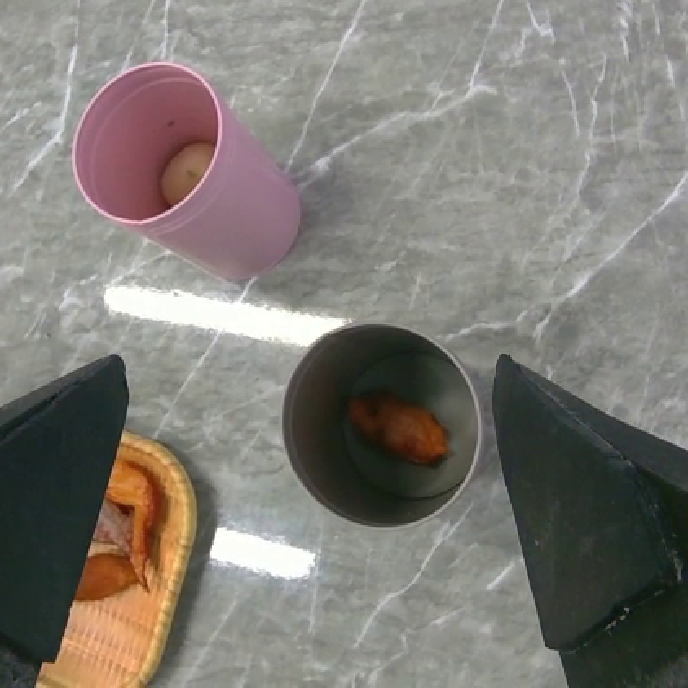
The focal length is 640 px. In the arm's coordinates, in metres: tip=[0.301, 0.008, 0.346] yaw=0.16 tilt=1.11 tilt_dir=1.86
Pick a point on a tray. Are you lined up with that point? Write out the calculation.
Tray: at (114, 638)
Going straight down, the gripper lands at: (441, 416)
Offset right in the picture ≈ -0.248 m
Offset up in the picture ≈ -0.165 m
Picture right, in the arm's axes = (cos(yaw), sin(yaw)) = (cos(0.16), sin(0.16)) = (0.987, 0.159)
Picture up, in the arm's axes = (-sin(yaw), cos(yaw)) = (-0.159, 0.987)
Move = offset right × picture right + offset up × picture up = -0.248 × (0.987, 0.159) + (-0.165) × (-0.159, 0.987) = (-0.219, -0.202) m
Target = tip + move = (0.301, 0.008) + (-0.219, -0.202) = (0.082, -0.194) m
Length of the move = √((-0.219)² + (-0.202)²) = 0.298 m
Lined up (within 0.02 m)? 0.298 ≥ 0.02, so no
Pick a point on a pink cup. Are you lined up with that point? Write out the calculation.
Pink cup: at (235, 227)
Going straight down, the gripper lands at: (441, 416)
Offset right in the picture ≈ -0.127 m
Offset up in the picture ≈ 0.125 m
Picture right, in the arm's axes = (cos(yaw), sin(yaw)) = (cos(0.16), sin(0.16)) = (0.987, 0.159)
Picture up, in the arm's axes = (-sin(yaw), cos(yaw)) = (-0.159, 0.987)
Move = offset right × picture right + offset up × picture up = -0.127 × (0.987, 0.159) + 0.125 × (-0.159, 0.987) = (-0.145, 0.103) m
Target = tip + move = (0.301, 0.008) + (-0.145, 0.103) = (0.156, 0.111) m
Length of the move = √((-0.145)² + 0.103²) = 0.178 m
Lined up (within 0.02 m)? 0.178 ≥ 0.02, so no
